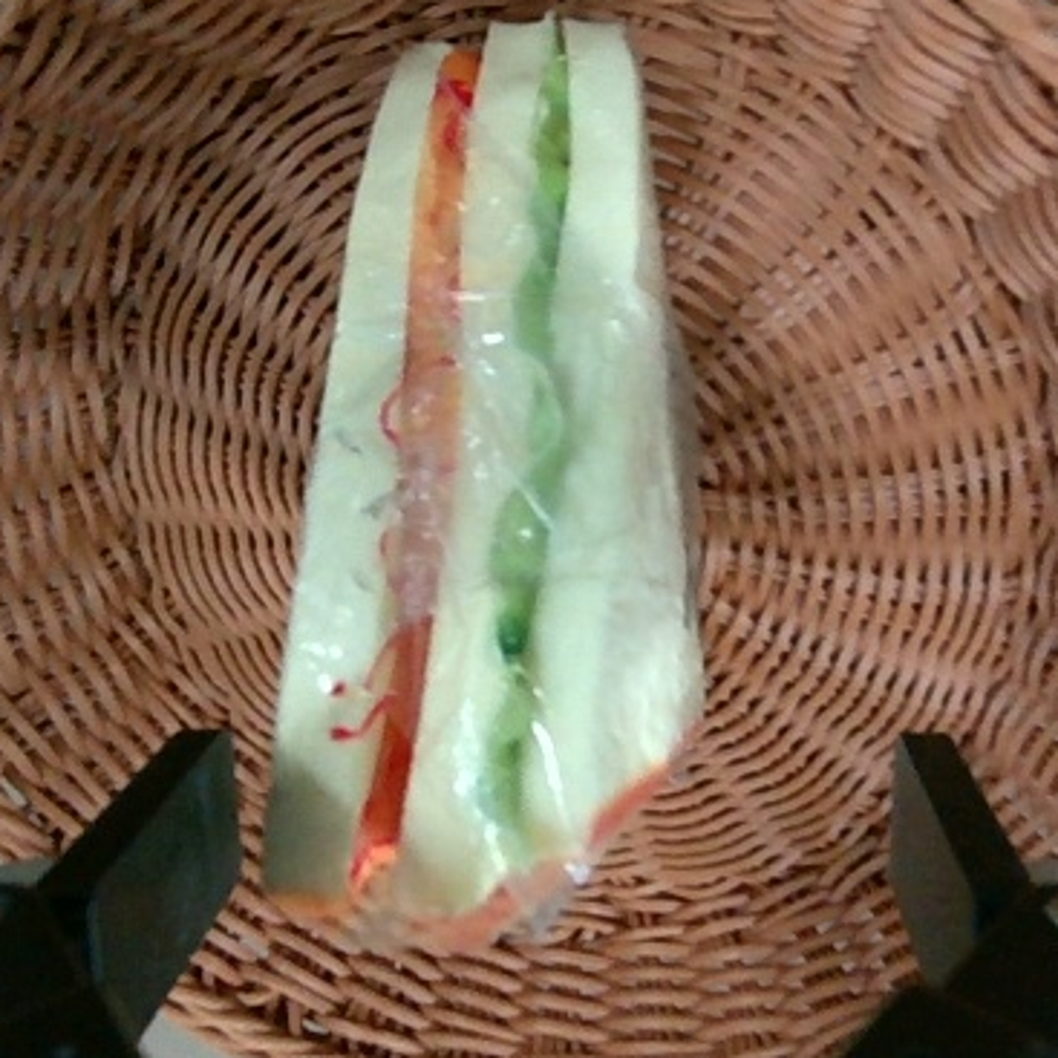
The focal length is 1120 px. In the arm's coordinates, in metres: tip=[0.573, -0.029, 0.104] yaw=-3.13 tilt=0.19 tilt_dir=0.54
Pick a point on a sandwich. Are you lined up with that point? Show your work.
Sandwich: at (491, 520)
Where the gripper would land: (573, 747)
Gap right in the image: about -0.011 m
Gap up in the image: about 0.034 m
Image right, in the arm's axes = (cos(yaw), sin(yaw)) = (cos(-3.13), sin(-3.13)) = (-1.000, -0.012)
Image up, in the arm's axes = (-sin(yaw), cos(yaw)) = (0.012, -1.000)
Move = gap right * image right + gap up * image up = -0.011 * (-1.000, -0.012) + 0.034 * (0.012, -1.000) = (0.011, -0.034) m
New position = tip + move = (0.573, -0.029) + (0.011, -0.034) = (0.584, -0.063) m
Distance to move = sqrt(0.011^2 + (-0.034)^2) = 0.036 m
Lined up (within 0.02 m)? 0.036 >= 0.02, so no
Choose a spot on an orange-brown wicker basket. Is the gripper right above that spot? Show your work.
Orange-brown wicker basket: at (1024, 258)
Where the gripper would land: (573, 747)
Gap right in the image: about 0.072 m
Gap up in the image: about 0.060 m
Image right, in the arm's axes = (cos(yaw), sin(yaw)) = (cos(-3.13), sin(-3.13)) = (-1.000, -0.012)
Image up, in the arm's axes = (-sin(yaw), cos(yaw)) = (0.012, -1.000)
Move = gap right * image right + gap up * image up = 0.072 * (-1.000, -0.012) + 0.060 * (0.012, -1.000) = (-0.071, -0.061) m
New position = tip + move = (0.573, -0.029) + (-0.071, -0.061) = (0.502, -0.090) m
Distance to move = sqrt((-0.071)^2 + (-0.061)^2) = 0.094 m
Lined up (within 0.02 m)? 0.094 >= 0.02, so no
